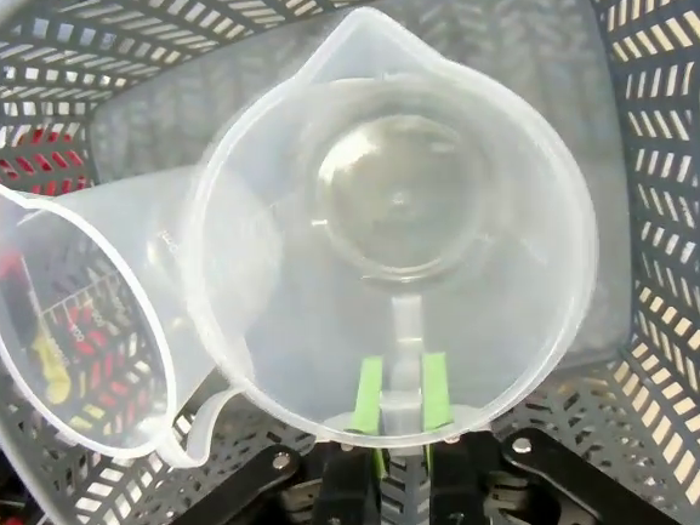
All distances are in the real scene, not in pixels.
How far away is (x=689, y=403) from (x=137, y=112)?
0.307 meters

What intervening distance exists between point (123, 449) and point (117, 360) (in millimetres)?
43

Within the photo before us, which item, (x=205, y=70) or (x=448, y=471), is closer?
(x=448, y=471)

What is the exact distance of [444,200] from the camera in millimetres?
193

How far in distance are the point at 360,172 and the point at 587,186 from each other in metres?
0.108

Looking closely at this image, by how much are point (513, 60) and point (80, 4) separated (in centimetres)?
17.7

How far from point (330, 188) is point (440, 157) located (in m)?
0.052

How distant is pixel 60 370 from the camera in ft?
0.492

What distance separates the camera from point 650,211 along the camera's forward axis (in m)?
0.163

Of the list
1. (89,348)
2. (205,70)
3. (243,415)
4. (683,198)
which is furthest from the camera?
(243,415)

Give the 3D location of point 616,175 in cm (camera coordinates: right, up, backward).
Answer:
(12.7, 4.2, -18.0)

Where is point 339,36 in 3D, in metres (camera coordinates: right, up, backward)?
(-0.003, 0.046, -0.082)

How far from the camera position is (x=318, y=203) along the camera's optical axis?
0.660 ft

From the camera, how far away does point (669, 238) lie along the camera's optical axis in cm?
15.1

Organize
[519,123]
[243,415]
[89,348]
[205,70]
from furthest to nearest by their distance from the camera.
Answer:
[243,415] → [205,70] → [89,348] → [519,123]

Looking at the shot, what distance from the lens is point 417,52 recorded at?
0.083 m

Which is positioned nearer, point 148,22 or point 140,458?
point 148,22

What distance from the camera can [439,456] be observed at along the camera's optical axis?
0.093 meters

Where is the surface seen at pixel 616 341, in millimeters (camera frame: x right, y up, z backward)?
(143, -42, -204)

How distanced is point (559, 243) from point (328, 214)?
120 mm

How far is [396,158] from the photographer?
0.192 metres

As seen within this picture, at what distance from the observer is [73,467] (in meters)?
0.176
